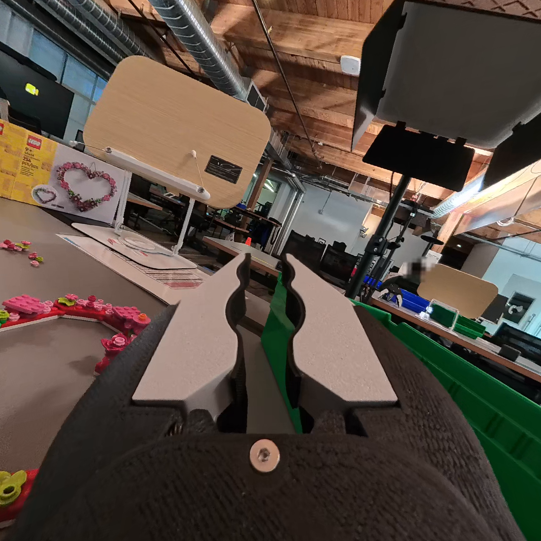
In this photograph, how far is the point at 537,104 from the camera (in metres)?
0.333

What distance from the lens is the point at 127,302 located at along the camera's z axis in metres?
0.316

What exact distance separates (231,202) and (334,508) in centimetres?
53.2

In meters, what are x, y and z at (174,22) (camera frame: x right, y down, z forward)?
(-1.094, -2.805, 2.994)

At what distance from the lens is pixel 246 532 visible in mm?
39

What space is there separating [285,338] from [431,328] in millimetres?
1391

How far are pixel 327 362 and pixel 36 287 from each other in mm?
328

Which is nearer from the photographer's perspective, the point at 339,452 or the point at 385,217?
the point at 339,452

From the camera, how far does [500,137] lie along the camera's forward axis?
0.407 metres

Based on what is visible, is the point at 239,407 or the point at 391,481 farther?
the point at 239,407

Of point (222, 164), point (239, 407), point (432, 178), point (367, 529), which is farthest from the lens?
point (222, 164)

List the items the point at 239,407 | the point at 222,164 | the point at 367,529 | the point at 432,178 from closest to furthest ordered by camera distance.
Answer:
the point at 367,529 → the point at 239,407 → the point at 432,178 → the point at 222,164

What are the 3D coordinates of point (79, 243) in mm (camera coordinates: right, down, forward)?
(-327, -43, 436)

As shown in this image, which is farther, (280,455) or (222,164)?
(222,164)

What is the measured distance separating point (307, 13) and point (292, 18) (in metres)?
0.200

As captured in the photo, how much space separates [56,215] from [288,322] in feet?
1.837

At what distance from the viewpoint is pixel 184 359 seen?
0.240ft

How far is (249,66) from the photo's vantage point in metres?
4.861

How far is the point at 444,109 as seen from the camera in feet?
1.312

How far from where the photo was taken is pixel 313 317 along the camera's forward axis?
0.089 metres

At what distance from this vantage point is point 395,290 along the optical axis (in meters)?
1.629

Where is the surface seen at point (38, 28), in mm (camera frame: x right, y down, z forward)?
(-4481, -4667, 5061)
